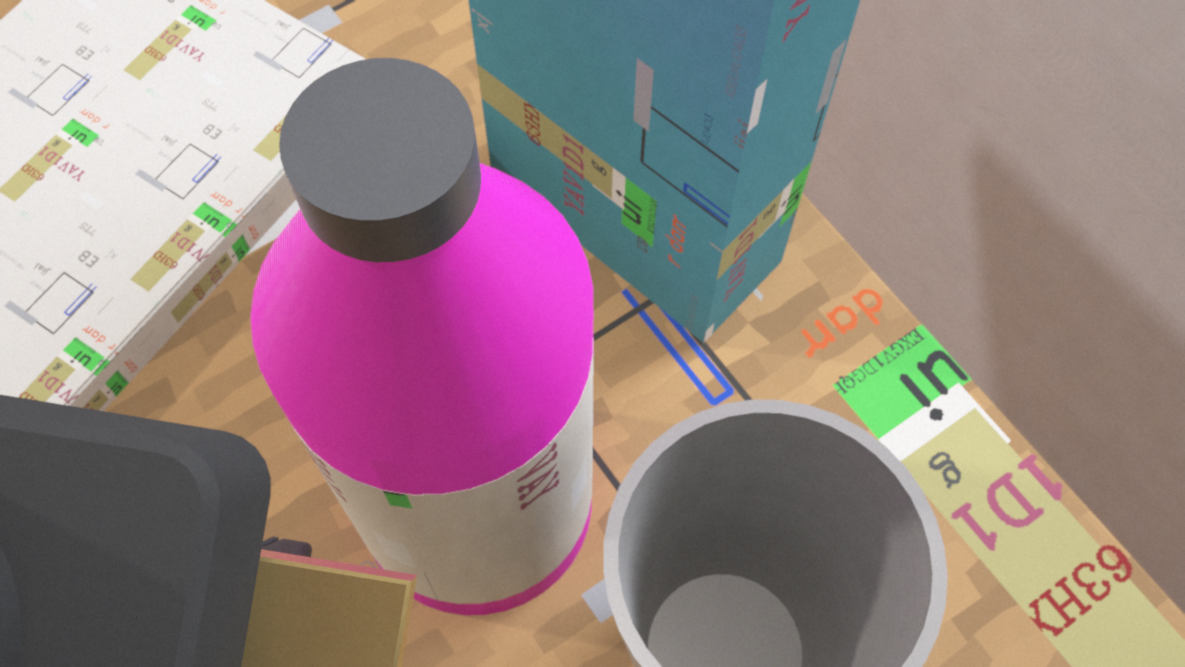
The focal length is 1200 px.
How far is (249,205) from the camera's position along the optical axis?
1.231 ft

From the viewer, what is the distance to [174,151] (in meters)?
0.383

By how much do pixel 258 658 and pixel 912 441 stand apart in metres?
0.249

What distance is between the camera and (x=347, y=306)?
0.203 metres

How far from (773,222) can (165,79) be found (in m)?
0.206

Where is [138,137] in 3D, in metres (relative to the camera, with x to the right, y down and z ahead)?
(-0.146, -0.063, 0.386)

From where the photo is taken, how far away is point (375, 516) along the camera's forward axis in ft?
0.855

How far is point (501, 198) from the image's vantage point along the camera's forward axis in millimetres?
214

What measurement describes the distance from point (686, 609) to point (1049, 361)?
2.284 feet

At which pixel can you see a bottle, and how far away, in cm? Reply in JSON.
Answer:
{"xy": [430, 339], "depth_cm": 20.6}

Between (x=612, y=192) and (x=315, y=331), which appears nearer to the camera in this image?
(x=315, y=331)

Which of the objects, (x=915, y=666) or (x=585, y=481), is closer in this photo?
(x=915, y=666)

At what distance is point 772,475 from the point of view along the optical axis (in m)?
0.281

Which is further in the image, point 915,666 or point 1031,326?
point 1031,326

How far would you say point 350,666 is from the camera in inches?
6.09

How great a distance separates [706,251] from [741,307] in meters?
0.056

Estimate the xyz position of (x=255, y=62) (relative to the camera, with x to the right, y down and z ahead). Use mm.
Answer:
(-112, -90, 398)

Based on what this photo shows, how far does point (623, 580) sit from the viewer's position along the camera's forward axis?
0.253 metres
